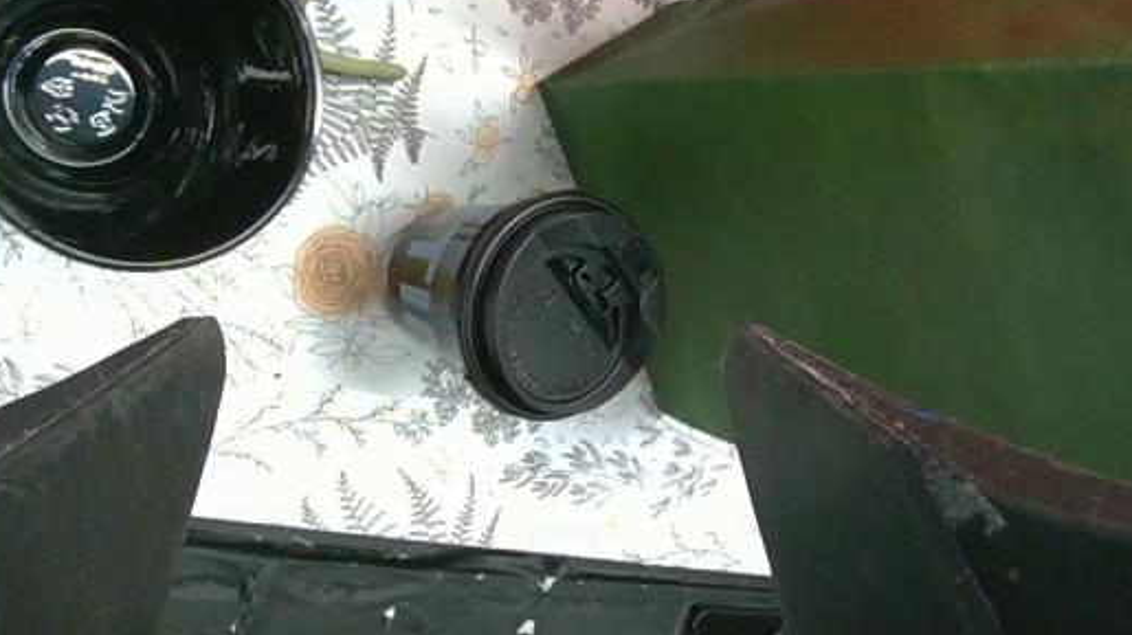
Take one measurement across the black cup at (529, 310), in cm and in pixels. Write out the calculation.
Physical size ≈ 8.0 cm
Endpoints: (512, 204), (547, 419)
Size in pixels = sqrt((547 - 512)^2 + (419 - 204)^2) = 218 px
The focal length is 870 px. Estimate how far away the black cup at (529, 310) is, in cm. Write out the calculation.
Distance from the camera = focal length * physical size / size in pixels = 870 * 8.0 / 218 = 31.9 cm
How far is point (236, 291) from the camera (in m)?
0.355
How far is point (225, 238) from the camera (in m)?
0.221
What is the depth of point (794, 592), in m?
0.118
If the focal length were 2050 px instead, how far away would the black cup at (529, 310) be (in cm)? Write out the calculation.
Distance from the camera = focal length * physical size / size in pixels = 2050 * 8.0 / 218 = 75.2 cm
